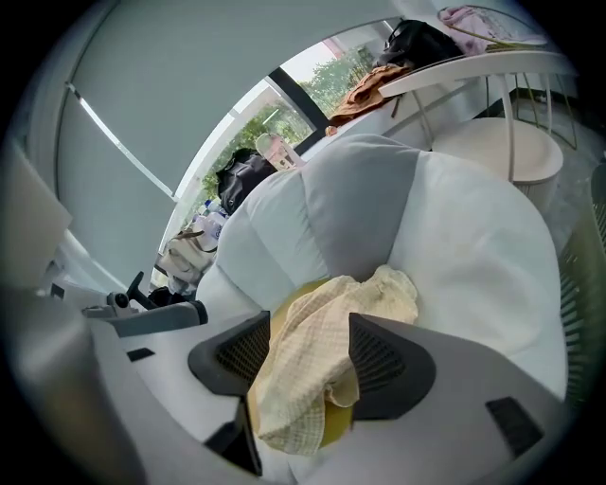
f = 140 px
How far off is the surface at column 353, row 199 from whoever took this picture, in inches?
About 8.9 in.
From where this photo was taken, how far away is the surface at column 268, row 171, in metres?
About 0.602 m.
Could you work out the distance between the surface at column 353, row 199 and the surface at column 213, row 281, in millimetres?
About 549 mm.
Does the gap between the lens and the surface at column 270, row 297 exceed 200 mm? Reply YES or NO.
YES.
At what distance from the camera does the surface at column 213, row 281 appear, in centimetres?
About 48.1 cm.
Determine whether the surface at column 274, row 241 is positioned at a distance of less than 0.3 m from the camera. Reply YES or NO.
NO.
